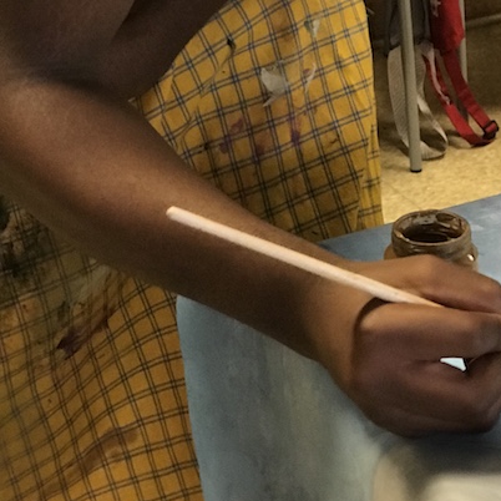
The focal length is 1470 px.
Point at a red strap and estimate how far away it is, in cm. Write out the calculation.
Pixel: (465, 101)
Edges: (425, 59), (485, 145)
Size in pixels = √((485 - 425)² + (145 - 59)²) = 105 px
True size ≈ 13.2 cm
Distance from the camera = focal length × true size / size in pixels = 1470 × 13.2 / 105 = 184.8 cm
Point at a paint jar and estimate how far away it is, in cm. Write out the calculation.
Pixel: (434, 237)
Edges: (390, 232), (472, 243)
Size in pixels = √((472 - 390)² + (243 - 232)²) = 83 px
True size ≈ 4.3 cm
Distance from the camera = focal length × true size / size in pixels = 1470 × 4.3 / 83 = 76.2 cm
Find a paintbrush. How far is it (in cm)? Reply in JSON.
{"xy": [383, 293], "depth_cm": 67.0}
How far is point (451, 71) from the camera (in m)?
1.857
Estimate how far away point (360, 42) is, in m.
0.963
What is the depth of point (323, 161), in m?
0.955
